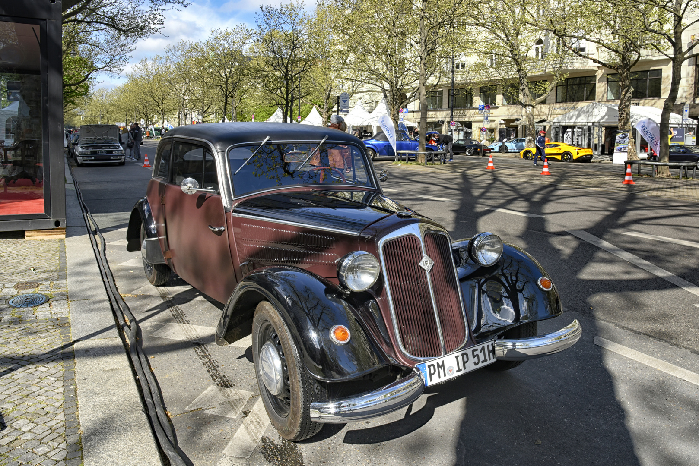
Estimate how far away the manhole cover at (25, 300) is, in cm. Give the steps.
Edge pixels: (8, 303), (48, 297)
True size ≈ 39.8 cm
Size in pixels = √((48 − 8)² + (303 − 297)²) = 40 px
Focal length ≈ 540 px
Distance from the camera = focal length × true size ÷ size in pixels = 540 × 39.8 ÷ 40 = 537.3 cm
